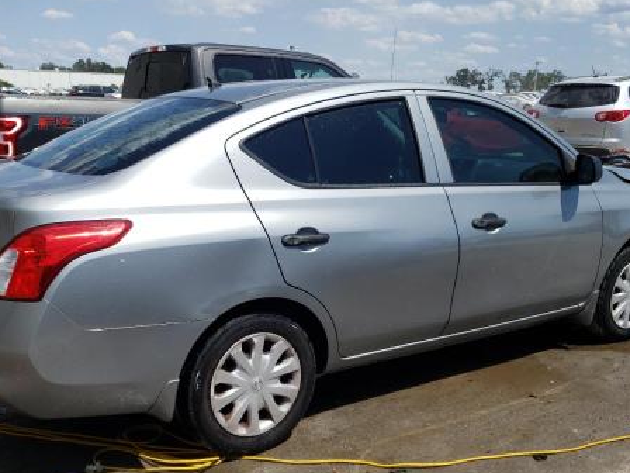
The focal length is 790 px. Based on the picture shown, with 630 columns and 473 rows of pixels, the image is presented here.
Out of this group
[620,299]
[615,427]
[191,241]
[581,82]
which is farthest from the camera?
[581,82]

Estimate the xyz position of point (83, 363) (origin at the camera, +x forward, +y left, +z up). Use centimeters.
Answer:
(309, 92, -51)

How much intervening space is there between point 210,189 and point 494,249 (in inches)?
66.2

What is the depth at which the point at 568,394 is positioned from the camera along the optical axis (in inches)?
177

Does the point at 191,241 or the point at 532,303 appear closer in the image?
the point at 191,241

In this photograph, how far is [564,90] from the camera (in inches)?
525

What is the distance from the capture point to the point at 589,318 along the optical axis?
16.8ft

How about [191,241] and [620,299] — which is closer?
[191,241]

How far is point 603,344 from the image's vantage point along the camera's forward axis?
17.6ft

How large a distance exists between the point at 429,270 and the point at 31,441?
213 centimetres

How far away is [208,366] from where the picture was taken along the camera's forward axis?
132 inches

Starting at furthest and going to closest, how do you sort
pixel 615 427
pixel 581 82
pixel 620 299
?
1. pixel 581 82
2. pixel 620 299
3. pixel 615 427

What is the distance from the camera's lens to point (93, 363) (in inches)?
122

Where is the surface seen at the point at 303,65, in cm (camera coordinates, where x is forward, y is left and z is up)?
(871, 13, 188)

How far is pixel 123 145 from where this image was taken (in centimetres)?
366

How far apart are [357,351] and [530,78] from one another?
216 feet

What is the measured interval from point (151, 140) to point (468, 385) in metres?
2.35

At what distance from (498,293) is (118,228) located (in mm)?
2223

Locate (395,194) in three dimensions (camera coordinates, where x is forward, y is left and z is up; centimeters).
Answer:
(393, -40, 21)

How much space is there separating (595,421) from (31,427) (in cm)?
288

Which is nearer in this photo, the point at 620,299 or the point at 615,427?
the point at 615,427

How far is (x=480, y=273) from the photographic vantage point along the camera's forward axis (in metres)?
4.23

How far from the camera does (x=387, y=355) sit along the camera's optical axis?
13.3 ft
